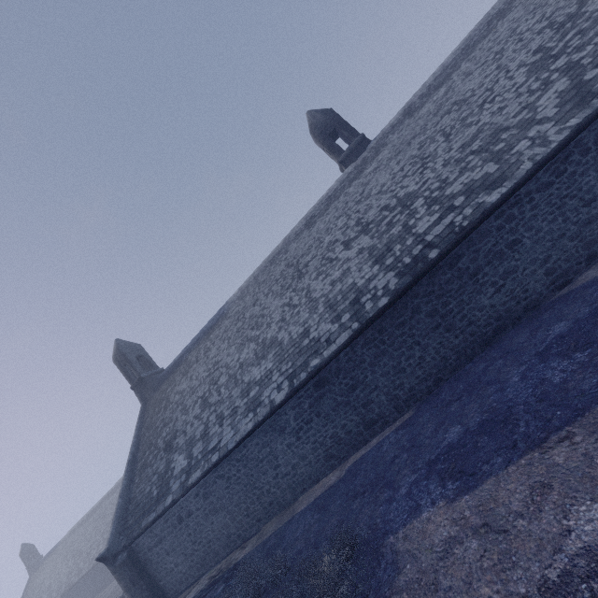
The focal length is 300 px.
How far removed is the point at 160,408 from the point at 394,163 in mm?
17698

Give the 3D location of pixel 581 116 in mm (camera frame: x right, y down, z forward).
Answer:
(7271, -4699, 7691)

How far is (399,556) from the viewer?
190 inches

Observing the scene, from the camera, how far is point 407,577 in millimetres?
4379

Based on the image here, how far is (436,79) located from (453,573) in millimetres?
17922

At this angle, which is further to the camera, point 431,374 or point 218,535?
point 218,535

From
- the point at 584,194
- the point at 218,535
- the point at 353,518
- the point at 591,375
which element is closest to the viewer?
the point at 591,375

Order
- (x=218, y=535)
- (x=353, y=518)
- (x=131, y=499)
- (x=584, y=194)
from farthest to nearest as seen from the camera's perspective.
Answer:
(x=131, y=499)
(x=218, y=535)
(x=584, y=194)
(x=353, y=518)

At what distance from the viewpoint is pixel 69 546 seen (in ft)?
142

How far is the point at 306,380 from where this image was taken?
10.0m

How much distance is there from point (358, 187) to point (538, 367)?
35.8 ft

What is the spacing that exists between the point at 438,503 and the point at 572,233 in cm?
766

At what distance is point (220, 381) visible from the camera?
45.4 feet

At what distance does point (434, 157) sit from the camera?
11.3m

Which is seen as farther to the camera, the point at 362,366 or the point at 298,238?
the point at 298,238

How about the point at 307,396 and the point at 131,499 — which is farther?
the point at 131,499

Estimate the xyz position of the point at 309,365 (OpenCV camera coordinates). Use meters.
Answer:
(0.37, 2.27, 10.18)

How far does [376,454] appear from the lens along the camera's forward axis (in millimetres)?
8578

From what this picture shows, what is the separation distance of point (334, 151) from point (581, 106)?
10.2 meters

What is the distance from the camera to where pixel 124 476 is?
1541 centimetres

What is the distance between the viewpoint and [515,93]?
991cm

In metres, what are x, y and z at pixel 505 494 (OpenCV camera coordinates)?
(2.94, 2.78, 4.25)

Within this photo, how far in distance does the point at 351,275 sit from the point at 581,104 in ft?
25.1
